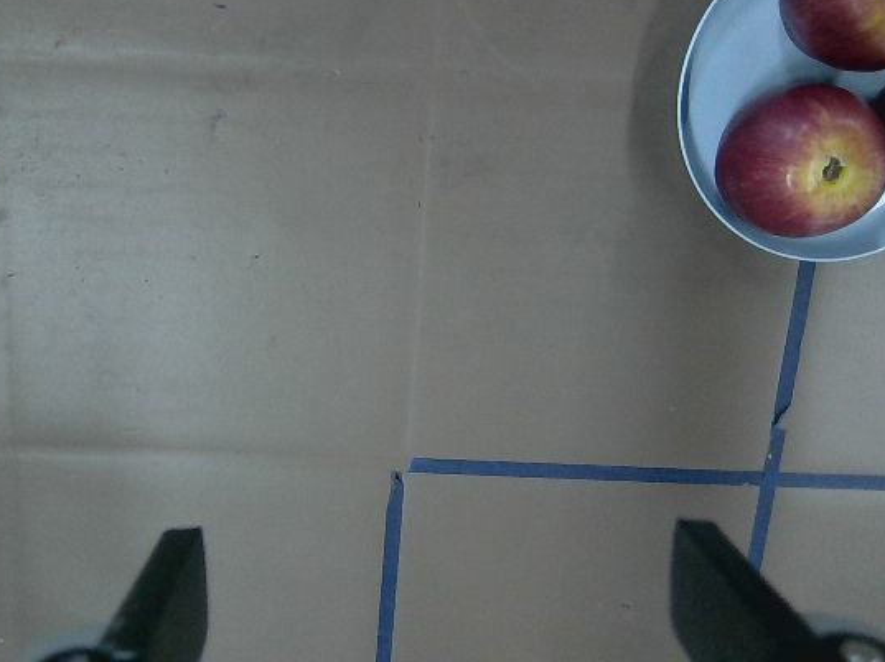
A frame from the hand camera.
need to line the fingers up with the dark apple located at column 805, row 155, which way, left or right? Right
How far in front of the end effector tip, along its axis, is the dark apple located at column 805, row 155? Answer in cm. 22.3 cm
